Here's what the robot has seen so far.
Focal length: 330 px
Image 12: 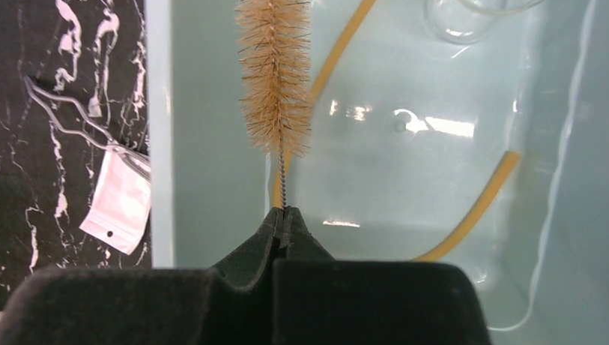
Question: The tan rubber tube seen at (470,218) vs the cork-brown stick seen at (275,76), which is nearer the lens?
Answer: the cork-brown stick

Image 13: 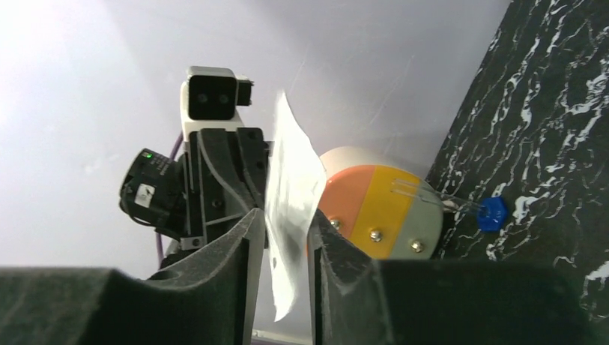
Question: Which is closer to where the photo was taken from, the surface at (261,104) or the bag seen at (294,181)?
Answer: the bag seen at (294,181)

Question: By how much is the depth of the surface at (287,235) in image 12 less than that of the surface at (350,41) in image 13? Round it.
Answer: 21 inches

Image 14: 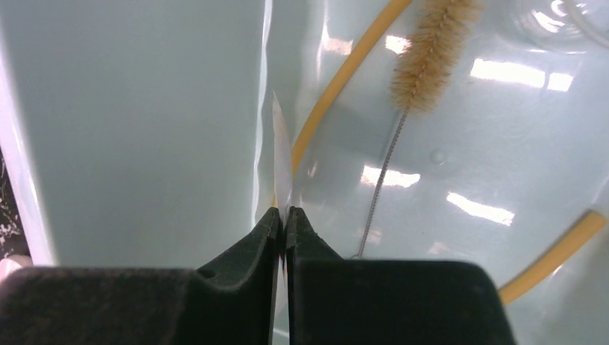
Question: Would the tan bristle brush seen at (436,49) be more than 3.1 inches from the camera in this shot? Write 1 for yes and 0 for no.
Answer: 1

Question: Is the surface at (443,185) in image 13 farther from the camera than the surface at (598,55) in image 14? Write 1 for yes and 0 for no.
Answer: 1

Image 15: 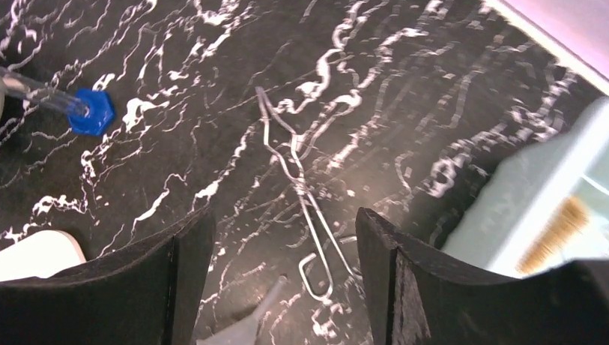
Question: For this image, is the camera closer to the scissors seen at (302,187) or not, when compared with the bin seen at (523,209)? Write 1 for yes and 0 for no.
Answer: 0

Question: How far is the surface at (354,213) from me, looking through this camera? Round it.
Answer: 14 inches

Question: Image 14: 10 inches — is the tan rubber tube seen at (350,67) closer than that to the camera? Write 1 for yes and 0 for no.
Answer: 1

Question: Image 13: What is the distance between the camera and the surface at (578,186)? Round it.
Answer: 15 inches

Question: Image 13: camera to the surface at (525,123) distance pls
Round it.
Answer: 19 inches

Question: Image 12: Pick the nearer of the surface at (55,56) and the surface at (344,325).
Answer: the surface at (344,325)

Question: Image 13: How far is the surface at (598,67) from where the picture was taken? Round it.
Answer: 15 inches

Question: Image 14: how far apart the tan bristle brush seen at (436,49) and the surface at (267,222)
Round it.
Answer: 4 inches

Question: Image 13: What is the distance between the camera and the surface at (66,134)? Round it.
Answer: 27 inches

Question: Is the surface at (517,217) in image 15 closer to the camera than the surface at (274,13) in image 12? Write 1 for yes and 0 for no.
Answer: 0

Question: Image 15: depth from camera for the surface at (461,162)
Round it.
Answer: 14 inches

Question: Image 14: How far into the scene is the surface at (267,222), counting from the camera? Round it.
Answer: 5 inches

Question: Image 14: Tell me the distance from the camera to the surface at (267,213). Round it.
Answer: 5 inches

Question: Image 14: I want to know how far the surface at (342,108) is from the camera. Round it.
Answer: 7 inches

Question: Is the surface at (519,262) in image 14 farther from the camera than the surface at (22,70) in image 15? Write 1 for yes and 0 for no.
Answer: 0

